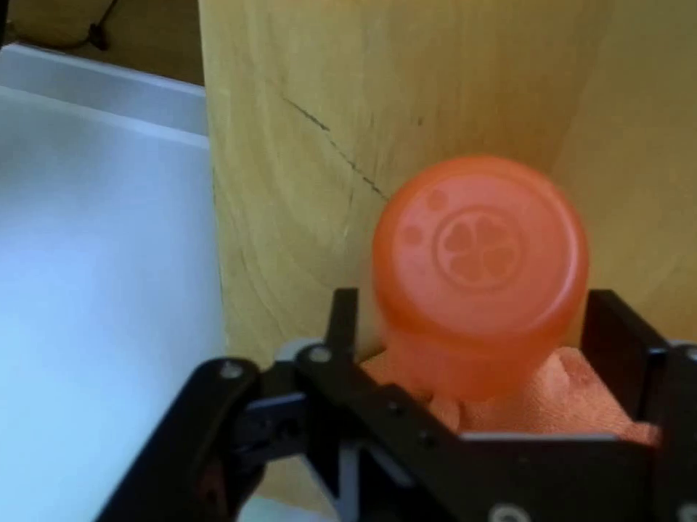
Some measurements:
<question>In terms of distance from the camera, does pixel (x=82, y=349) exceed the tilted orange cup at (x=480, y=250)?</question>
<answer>yes</answer>
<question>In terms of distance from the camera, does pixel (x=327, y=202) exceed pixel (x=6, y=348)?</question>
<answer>no</answer>
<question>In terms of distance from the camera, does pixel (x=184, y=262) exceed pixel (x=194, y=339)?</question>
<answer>yes</answer>
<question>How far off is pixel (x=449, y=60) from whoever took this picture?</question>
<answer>19.0 cm</answer>
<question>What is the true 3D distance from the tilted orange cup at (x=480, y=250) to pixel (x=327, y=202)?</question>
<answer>11.6 cm</answer>
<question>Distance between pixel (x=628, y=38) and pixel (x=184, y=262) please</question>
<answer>65.4 cm</answer>
